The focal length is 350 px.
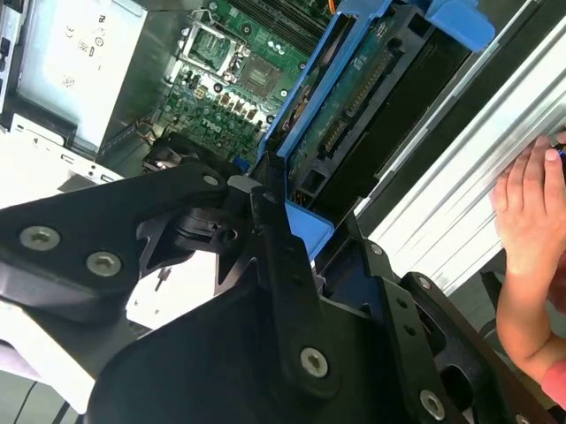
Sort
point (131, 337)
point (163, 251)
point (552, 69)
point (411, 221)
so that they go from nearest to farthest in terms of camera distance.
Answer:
point (131, 337)
point (163, 251)
point (552, 69)
point (411, 221)

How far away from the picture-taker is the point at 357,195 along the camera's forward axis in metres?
0.130

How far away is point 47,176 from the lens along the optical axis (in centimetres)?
52.0

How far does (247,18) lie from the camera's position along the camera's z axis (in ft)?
1.273

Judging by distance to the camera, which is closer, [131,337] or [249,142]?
[131,337]

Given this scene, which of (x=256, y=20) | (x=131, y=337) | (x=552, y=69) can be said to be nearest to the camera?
(x=131, y=337)

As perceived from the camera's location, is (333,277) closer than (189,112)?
Yes

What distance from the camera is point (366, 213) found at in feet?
1.065

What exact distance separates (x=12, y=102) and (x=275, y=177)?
0.961ft

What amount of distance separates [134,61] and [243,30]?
0.494ft

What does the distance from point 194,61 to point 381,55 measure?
1.159ft

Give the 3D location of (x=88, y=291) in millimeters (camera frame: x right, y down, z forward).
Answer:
(-34, 14, 61)

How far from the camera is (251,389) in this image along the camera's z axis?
6.1 cm

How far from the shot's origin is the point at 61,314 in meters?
0.064

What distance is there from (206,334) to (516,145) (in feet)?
1.728

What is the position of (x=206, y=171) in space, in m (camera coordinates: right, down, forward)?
(-0.024, -0.012, 0.111)

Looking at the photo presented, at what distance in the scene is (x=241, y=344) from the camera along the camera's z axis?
6.8 centimetres

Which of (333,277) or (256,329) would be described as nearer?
(256,329)

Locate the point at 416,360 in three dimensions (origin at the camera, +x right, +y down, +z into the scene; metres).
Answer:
(0.029, 0.033, 0.076)

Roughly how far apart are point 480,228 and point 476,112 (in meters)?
0.315

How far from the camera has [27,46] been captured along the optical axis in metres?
0.280

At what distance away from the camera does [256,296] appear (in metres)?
0.081

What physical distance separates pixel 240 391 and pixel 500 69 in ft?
0.966
